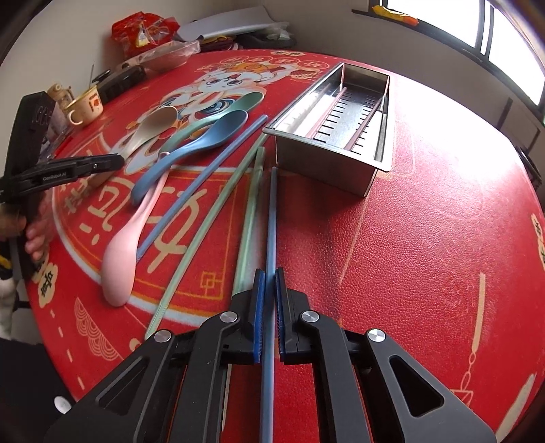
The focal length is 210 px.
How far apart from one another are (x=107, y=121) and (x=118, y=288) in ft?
1.373

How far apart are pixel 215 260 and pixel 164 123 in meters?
0.213

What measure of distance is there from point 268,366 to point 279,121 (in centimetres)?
17.0

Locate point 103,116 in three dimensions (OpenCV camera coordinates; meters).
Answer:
(-0.409, -0.273, 0.346)

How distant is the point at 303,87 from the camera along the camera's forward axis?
282 millimetres

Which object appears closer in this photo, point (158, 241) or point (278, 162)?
point (158, 241)

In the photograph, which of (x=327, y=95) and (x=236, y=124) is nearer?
(x=236, y=124)

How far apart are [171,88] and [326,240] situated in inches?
17.67

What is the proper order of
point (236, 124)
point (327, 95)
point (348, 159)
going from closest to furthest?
point (348, 159) < point (236, 124) < point (327, 95)

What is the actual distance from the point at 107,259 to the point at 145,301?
44 mm

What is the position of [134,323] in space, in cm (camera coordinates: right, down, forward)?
(-9.5, 6.9, 11.6)

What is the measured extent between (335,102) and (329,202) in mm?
187

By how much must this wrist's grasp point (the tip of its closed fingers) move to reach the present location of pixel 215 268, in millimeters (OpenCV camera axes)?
(-37, -8, 7)

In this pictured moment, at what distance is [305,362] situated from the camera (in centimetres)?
6.2

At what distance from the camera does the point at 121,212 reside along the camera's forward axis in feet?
0.559

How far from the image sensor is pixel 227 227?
153 mm

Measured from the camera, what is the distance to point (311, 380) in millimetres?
95

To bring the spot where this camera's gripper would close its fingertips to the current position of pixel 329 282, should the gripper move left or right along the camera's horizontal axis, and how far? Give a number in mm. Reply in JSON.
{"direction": "right", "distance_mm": 37}

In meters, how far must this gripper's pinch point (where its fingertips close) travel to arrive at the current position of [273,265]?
0.012

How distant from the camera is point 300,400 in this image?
0.089 m

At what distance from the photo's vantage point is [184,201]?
167 mm

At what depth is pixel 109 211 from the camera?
17.2 cm

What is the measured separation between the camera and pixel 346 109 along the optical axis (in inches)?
9.33

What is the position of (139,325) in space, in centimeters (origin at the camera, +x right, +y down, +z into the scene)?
(-9.0, 6.9, 11.5)

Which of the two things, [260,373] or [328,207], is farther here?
[328,207]

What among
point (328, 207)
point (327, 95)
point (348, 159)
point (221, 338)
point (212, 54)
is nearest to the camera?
point (221, 338)

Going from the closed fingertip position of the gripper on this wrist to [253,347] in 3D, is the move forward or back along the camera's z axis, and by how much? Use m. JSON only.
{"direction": "back", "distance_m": 0.066}
